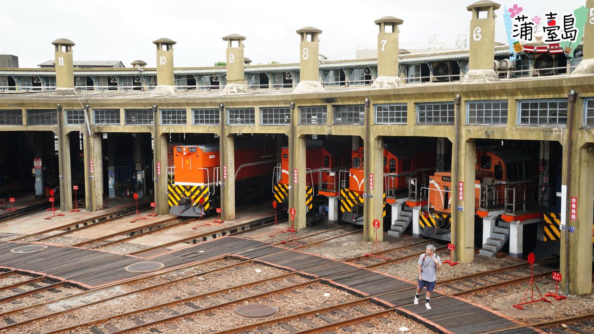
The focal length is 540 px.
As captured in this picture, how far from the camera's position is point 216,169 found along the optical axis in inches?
1089

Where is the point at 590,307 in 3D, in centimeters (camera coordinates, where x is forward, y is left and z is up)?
(1413, -771, -369)

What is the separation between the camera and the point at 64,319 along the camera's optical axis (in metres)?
13.8

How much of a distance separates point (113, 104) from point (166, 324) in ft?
59.1

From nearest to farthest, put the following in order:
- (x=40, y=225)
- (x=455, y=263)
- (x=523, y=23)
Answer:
(x=455, y=263), (x=523, y=23), (x=40, y=225)

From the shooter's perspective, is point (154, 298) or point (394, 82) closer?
point (154, 298)

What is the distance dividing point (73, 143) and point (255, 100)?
80.2 feet

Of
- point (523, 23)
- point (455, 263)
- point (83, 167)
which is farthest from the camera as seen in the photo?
point (83, 167)

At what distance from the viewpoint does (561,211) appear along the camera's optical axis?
15.2m

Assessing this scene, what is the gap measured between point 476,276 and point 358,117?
8128 millimetres

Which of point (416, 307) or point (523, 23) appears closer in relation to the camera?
point (416, 307)

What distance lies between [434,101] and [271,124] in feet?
28.0

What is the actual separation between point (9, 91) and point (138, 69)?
34.3 ft

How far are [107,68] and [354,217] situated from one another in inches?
1102

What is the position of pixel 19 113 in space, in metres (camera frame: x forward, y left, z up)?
(29.94, 15.42, 2.98)

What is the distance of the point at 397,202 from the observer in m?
23.5

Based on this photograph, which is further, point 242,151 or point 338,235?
point 242,151

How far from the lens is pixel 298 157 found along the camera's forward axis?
2419cm

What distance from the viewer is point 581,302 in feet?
47.9

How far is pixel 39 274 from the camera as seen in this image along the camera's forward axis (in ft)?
58.7

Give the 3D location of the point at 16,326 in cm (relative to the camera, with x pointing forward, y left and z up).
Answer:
(1337, 696, -396)

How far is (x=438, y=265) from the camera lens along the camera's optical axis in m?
13.6

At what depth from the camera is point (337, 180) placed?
27.0 meters
